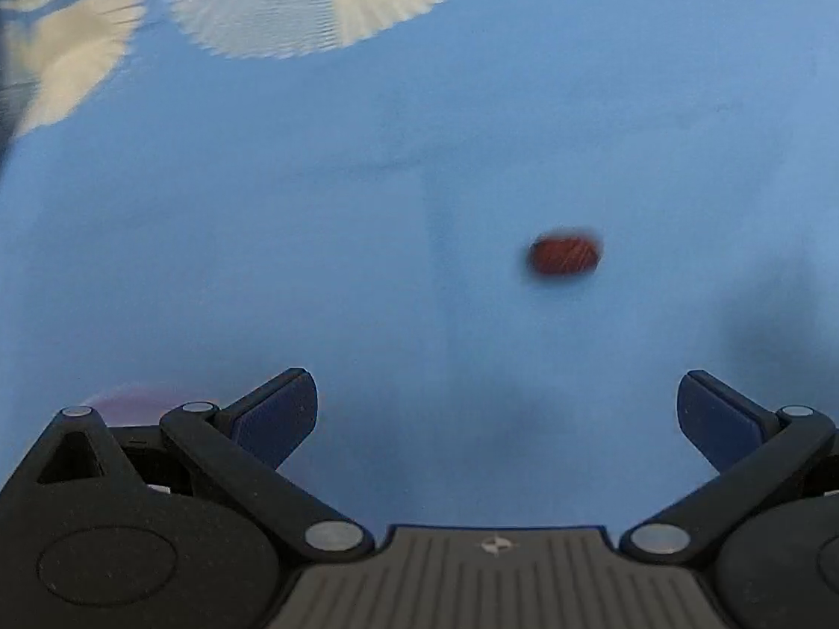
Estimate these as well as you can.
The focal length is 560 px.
To approach the red date, should a gripper at the image's centre head left or right in the picture?

right

Should the camera swing left or right to bring the red date toward the centre of the view?

right

